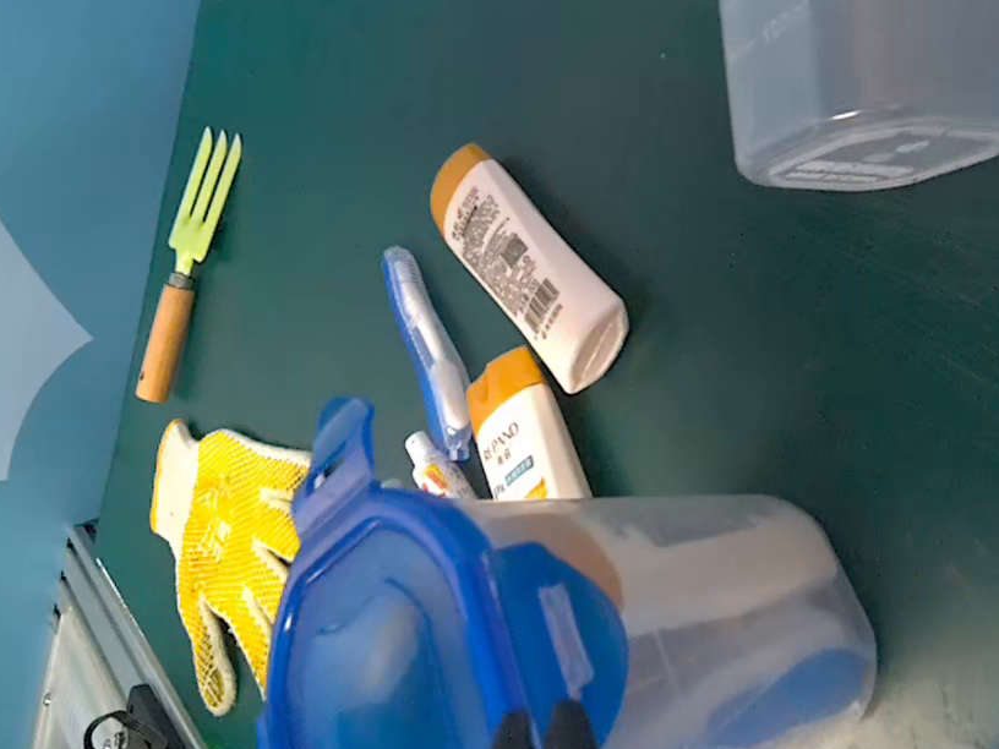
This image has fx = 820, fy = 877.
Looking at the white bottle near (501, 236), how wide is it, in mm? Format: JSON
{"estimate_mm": 36}
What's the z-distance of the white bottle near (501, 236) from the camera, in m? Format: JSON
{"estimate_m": 0.336}
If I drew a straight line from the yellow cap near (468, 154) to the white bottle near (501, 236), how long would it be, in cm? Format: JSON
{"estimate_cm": 5.1}
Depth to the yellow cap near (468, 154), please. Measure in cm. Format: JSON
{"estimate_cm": 36.8}
